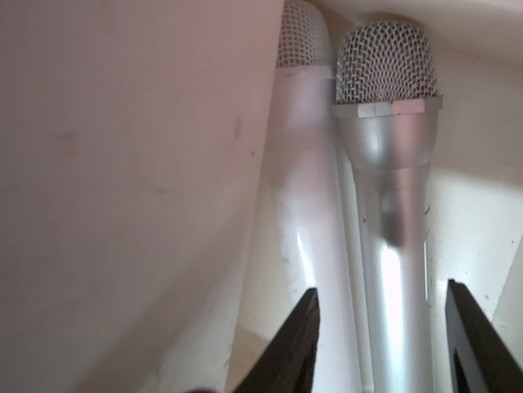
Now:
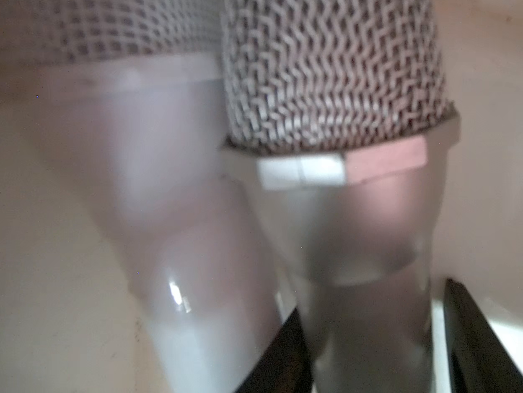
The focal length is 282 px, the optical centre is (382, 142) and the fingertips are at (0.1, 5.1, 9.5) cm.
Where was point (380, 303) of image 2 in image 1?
[403, 184]
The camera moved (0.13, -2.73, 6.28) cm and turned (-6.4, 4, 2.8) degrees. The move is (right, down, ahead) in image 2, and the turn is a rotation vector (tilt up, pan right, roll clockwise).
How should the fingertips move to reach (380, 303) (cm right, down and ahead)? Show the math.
Same point in image 1: (403, 184)
Lens distortion: small
Corrected for the turn = (403, 184) rotated by (6.4, -4, -2.8) degrees = (384, 152)
Shift in y = 152 - 303 = -151 px
Pixels from centre = 152 - 142 = 10 px
Depth = (focal length · move down - pixels from centre · move ahead) / shift = (282 · (-2.73) - 10 · 6.28) / (-151) = (-769.86 - 62.8) / (-151) = -832.66 / (-151) = 5.5 cm
Right of the camera ≈ 0.0 cm
Down from the camera ≈ 2.9 cm
From the fingertips = (right, down, depth) - fingertips = (0.0, 2.9, 5.5) - (0.1, 5.1, 9.5) = (-0.1, -2.2, -4.0) cm
Is that point where the fingertips would close? no
